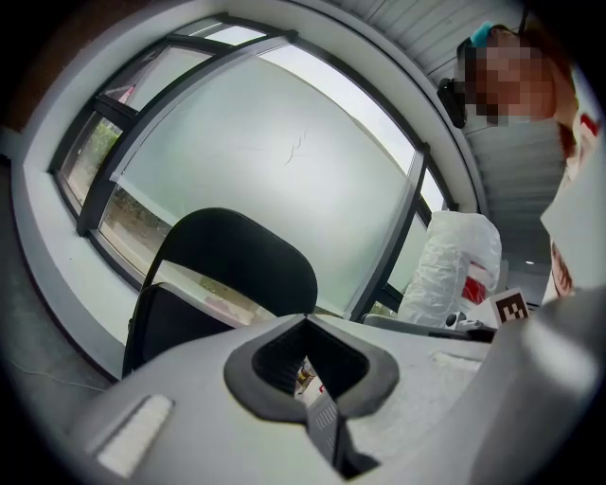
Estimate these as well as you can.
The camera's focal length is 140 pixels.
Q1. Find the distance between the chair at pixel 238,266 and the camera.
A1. 33.6 cm

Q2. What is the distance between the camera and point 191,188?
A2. 54.6 cm

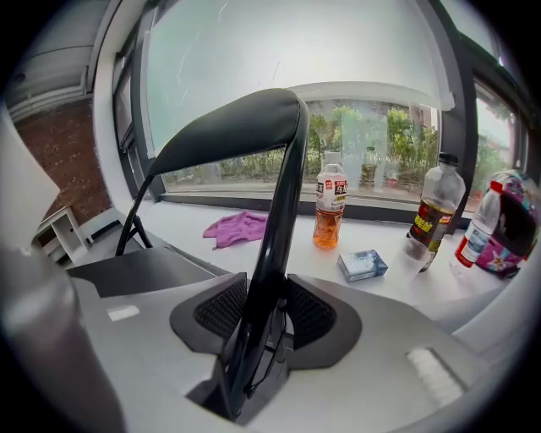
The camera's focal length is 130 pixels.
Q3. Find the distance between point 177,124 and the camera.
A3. 54.3 cm

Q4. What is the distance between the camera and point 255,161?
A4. 52.2 cm

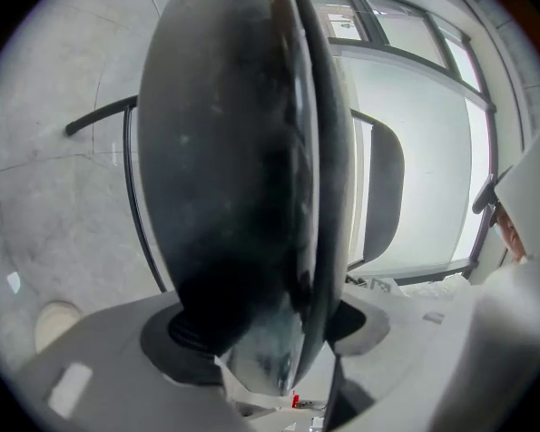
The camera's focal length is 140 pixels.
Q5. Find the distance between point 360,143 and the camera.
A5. 70.4 cm

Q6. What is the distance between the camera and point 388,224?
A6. 42.1 cm

